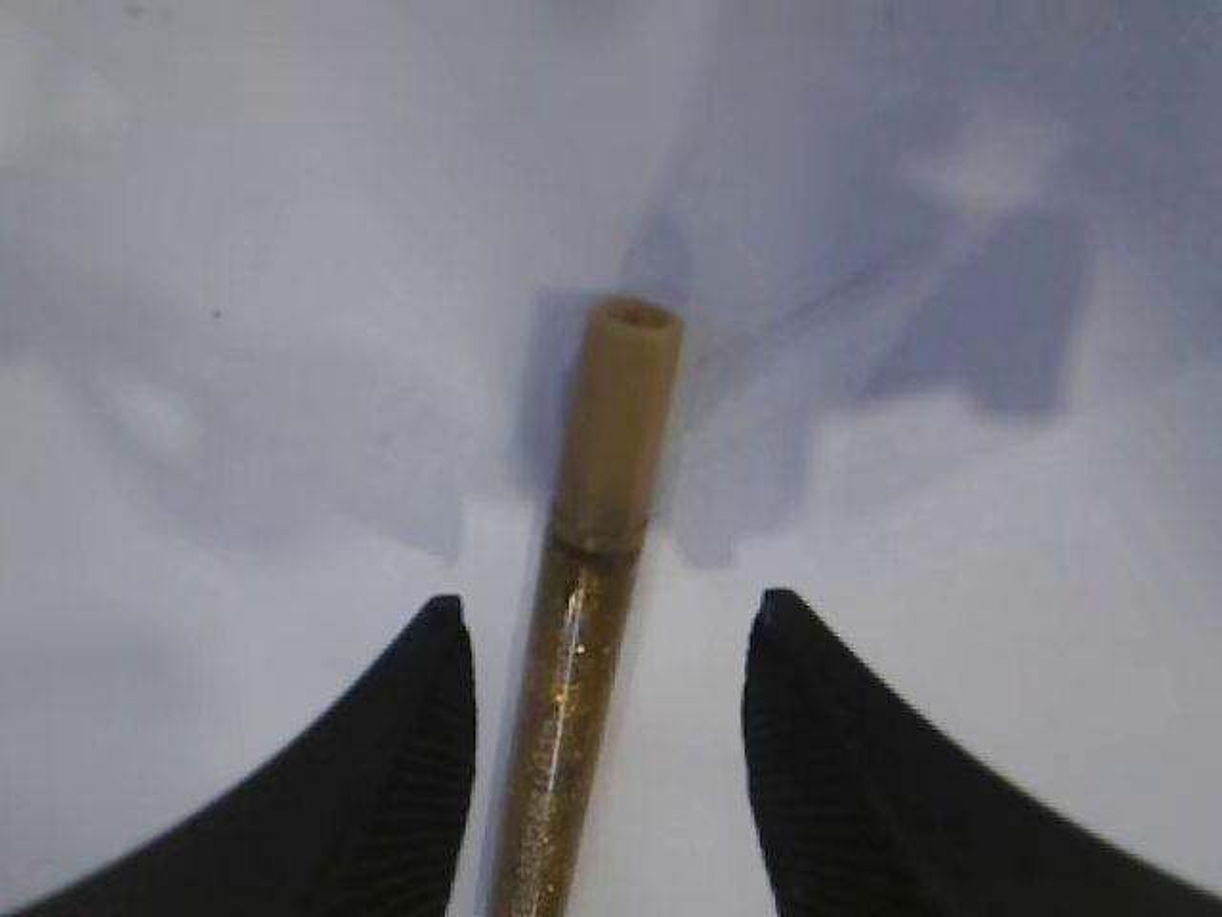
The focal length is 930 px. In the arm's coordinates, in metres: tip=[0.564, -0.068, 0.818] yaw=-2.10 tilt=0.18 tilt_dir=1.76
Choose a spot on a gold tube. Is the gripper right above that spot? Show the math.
Gold tube: at (634, 339)
Going straight down, the gripper lands at: (613, 576)
Error right in the image ≈ 0.001 m
Error up in the image ≈ 0.033 m
Image right, in the arm's axes = (cos(yaw), sin(yaw)) = (cos(-2.10), sin(-2.10)) = (-0.505, -0.863)
Image up, in the arm's axes = (-sin(yaw), cos(yaw)) = (0.863, -0.505)
Move = error right · image right + error up · image up = 0.001 · (-0.505, -0.863) + 0.033 · (0.863, -0.505) = (0.028, -0.018) m
Target = tip + move = (0.564, -0.068) + (0.028, -0.018) = (0.592, -0.086) m
Distance to move = √(0.028² + (-0.018)²) = 0.033 m
Lined up (within 0.02 m)? 0.033 ≥ 0.02, so no
